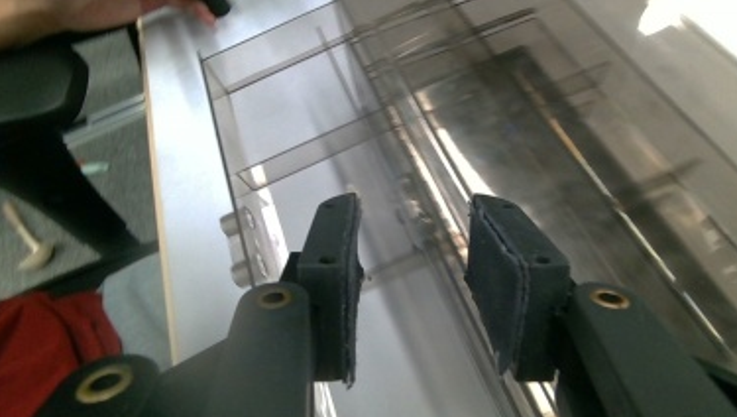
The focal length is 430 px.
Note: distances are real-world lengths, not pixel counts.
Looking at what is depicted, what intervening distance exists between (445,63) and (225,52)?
0.117 meters

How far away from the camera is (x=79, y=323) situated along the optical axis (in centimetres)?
38.0

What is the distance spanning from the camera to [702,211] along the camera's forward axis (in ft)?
0.727

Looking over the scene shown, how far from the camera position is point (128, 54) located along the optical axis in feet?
4.560

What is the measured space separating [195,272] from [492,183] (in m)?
0.206

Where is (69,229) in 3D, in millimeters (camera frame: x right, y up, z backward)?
(-352, -24, -508)

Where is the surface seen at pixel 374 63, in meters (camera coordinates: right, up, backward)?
(0.003, 0.067, -0.196)

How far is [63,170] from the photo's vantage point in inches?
17.17

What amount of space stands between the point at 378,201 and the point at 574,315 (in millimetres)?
211

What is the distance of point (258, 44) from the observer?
228 millimetres

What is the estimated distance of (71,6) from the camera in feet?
1.144

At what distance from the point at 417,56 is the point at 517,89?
48 mm

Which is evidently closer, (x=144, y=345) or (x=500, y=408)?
(x=500, y=408)

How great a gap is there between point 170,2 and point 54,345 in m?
0.305

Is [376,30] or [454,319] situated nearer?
[376,30]

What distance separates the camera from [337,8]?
8.76 inches

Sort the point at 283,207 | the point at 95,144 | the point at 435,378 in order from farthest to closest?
the point at 95,144 → the point at 283,207 → the point at 435,378

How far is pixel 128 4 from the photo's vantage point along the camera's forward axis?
36.8 centimetres

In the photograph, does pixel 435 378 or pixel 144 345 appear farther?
pixel 144 345

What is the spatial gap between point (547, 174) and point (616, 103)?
5.42 inches

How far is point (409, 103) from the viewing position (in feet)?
0.595

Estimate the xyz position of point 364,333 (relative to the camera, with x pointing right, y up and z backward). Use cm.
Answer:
(-0.2, -7.0, -24.2)

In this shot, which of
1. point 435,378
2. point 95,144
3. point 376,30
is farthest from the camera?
point 95,144
